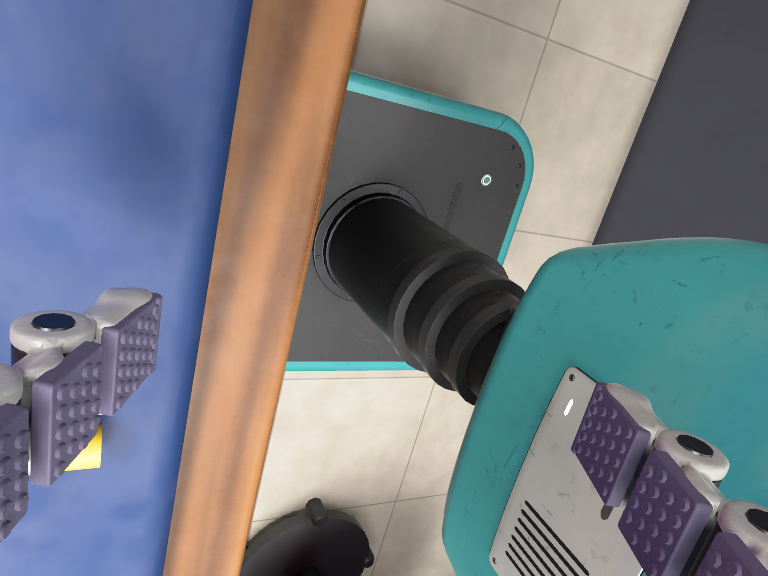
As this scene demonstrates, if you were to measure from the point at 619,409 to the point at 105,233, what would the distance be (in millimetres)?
162

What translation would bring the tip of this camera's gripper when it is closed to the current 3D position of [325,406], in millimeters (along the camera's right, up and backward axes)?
(-133, -250, -1116)

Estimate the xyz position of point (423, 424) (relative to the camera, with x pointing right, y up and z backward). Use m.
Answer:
(0.103, -0.356, -1.427)

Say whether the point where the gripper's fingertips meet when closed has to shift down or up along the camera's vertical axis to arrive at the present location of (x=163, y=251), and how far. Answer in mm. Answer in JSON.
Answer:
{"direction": "up", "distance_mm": 36}

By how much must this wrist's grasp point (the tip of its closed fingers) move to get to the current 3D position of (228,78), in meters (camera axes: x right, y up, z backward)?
(-0.049, 0.091, -0.030)

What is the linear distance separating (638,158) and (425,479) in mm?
1000

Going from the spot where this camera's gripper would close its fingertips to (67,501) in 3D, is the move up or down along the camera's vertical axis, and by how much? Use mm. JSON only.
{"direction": "down", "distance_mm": 60}

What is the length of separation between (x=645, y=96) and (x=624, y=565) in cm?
123.8

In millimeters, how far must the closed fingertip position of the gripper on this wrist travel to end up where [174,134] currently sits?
101

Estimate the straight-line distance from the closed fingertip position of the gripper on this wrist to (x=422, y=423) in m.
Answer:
1.322

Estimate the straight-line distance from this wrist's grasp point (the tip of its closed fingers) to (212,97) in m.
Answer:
0.104

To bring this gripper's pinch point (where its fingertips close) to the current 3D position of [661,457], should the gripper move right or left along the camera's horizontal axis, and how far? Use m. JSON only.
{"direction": "right", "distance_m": 0.061}

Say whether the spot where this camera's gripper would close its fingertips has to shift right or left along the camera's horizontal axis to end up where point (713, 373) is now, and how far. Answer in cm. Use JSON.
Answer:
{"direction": "right", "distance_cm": 17.9}

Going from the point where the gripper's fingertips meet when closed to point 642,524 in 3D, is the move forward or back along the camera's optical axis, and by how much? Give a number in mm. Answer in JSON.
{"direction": "back", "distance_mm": 30}

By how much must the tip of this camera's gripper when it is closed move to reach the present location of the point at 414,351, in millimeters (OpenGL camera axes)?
(36, -48, -472)

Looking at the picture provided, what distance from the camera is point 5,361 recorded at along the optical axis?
0.182m

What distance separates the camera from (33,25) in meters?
0.149

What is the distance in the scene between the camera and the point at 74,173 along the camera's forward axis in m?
0.168

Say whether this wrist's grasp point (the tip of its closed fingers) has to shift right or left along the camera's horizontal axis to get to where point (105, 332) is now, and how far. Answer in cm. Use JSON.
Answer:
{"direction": "left", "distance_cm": 5.8}

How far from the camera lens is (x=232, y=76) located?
17.9 centimetres
